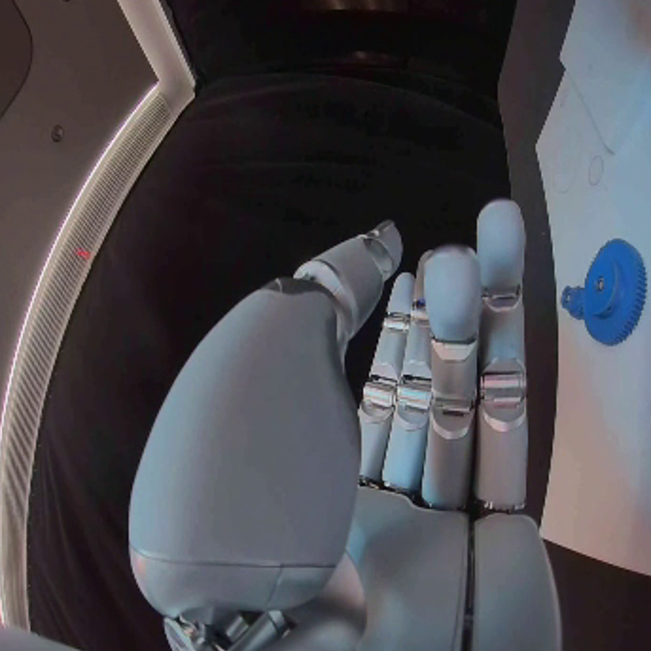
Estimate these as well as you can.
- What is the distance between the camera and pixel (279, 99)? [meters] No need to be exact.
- The depth is 0.99 m.
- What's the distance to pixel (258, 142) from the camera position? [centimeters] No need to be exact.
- The camera is 93 cm from pixel (258, 142).
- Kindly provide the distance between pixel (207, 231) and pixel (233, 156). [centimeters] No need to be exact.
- They're about 30 cm apart.
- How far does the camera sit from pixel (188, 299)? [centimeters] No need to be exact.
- Maybe 79 cm.
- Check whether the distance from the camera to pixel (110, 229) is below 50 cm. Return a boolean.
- False
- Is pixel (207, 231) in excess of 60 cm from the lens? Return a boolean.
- True
